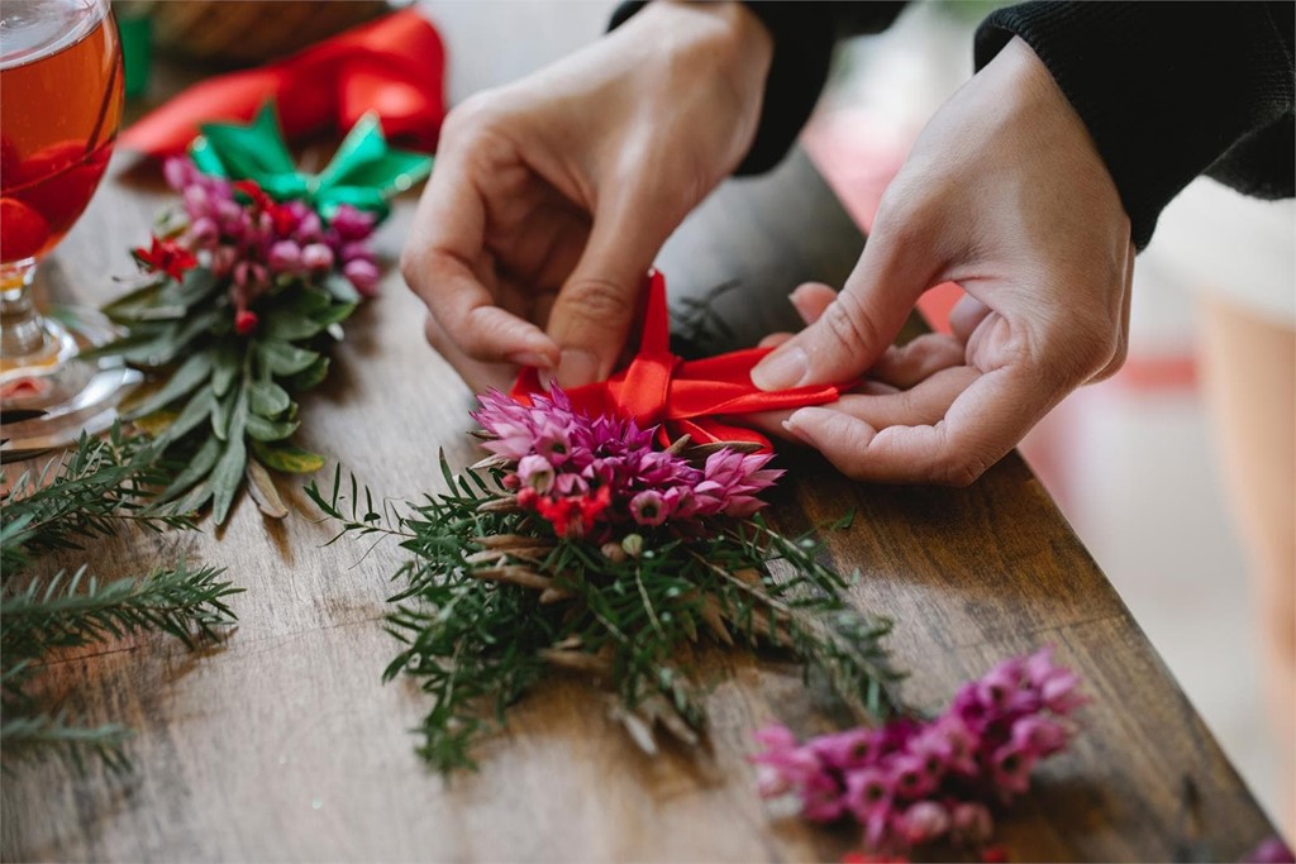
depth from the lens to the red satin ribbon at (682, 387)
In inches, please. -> 21.0 in.
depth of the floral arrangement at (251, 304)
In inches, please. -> 23.5 in.
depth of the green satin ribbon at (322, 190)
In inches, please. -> 25.4 in.
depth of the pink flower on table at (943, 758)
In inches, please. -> 17.3 in.
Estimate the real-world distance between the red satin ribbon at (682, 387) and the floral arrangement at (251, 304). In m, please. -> 0.149 m.
